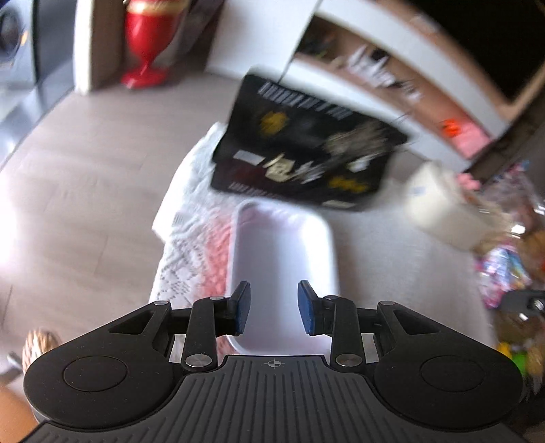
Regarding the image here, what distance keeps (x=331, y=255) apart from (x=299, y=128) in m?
0.149

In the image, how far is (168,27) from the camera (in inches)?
31.49

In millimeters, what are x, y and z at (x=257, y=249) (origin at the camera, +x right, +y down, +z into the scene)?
(-19, 29, 306)

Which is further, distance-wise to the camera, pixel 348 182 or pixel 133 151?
pixel 133 151

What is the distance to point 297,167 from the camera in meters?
0.303

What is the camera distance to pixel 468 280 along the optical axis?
1.468 ft

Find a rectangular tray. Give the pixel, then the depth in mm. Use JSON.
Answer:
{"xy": [283, 252], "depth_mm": 317}

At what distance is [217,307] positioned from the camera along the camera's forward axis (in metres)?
0.096

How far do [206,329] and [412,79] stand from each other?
7.015ft

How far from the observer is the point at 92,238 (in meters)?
0.585

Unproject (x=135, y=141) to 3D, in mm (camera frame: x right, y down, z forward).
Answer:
(-517, -311, 819)

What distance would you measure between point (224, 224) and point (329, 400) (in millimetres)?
271

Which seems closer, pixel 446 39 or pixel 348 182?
pixel 348 182

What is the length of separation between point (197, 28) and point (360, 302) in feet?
5.614

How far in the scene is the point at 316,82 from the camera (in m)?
1.364

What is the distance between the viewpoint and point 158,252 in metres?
0.647

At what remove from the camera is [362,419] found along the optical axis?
4.0 centimetres

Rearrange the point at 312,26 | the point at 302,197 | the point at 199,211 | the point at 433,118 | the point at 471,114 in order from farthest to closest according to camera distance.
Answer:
the point at 433,118
the point at 471,114
the point at 312,26
the point at 302,197
the point at 199,211
